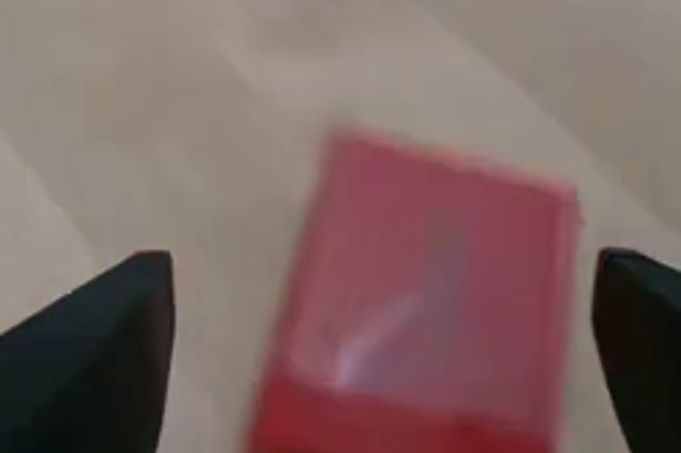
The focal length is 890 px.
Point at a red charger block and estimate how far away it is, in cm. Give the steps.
Pixel: (416, 363)
Edges: (285, 302), (562, 372)
Apparent size = sqrt((562 - 285)**2 + (372 - 302)**2) = 286 px
Actual size ~ 4.4 cm
Depth = focal length * actual size / apparent size = 890 * 4.4 / 286 = 13.7 cm
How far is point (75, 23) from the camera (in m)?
0.195
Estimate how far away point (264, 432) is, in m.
0.130
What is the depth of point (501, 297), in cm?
14.2
